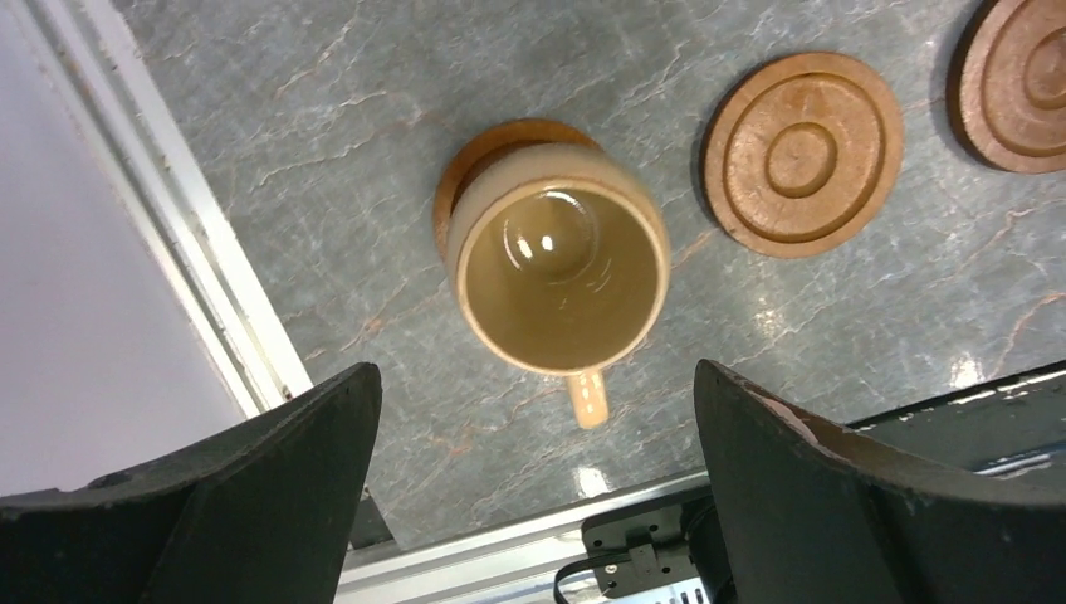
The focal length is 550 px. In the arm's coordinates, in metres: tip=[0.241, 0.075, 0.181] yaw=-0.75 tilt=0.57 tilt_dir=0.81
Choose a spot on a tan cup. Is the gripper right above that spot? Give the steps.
Tan cup: at (553, 244)
Spot straight below the gripper: (535, 247)
Error right in the picture ≈ 0.010 m
Error up in the picture ≈ 0.001 m
Picture right, in the arm's axes = (cos(yaw), sin(yaw)) = (cos(-0.75), sin(-0.75)) = (0.732, -0.682)
Picture up, in the arm's axes = (-sin(yaw), cos(yaw)) = (0.682, 0.732)
Move = error right × picture right + error up × picture up = 0.010 × (0.732, -0.682) + 0.001 × (0.682, 0.732) = (0.008, -0.006) m
New position = tip + move = (0.241, 0.075) + (0.008, -0.006) = (0.249, 0.069) m
Length of the move = √(0.008² + (-0.006)²) = 0.010 m
Lined up (within 0.02 m)? 0.010 < 0.02, so yes
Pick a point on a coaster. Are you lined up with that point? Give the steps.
Coaster: at (805, 132)
Spot straight below the gripper: (535, 247)
Error right in the picture ≈ 0.147 m
Error up in the picture ≈ 0.059 m
Picture right, in the arm's axes = (cos(yaw), sin(yaw)) = (cos(-0.75), sin(-0.75)) = (0.732, -0.682)
Picture up, in the arm's axes = (-sin(yaw), cos(yaw)) = (0.682, 0.732)
Move = error right × picture right + error up × picture up = 0.147 × (0.732, -0.682) + 0.059 × (0.682, 0.732) = (0.148, -0.057) m
New position = tip + move = (0.241, 0.075) + (0.148, -0.057) = (0.389, 0.018) m
Length of the move = √(0.148² + (-0.057)²) = 0.159 m
Lined up (within 0.02 m)? 0.159 ≥ 0.02, so no
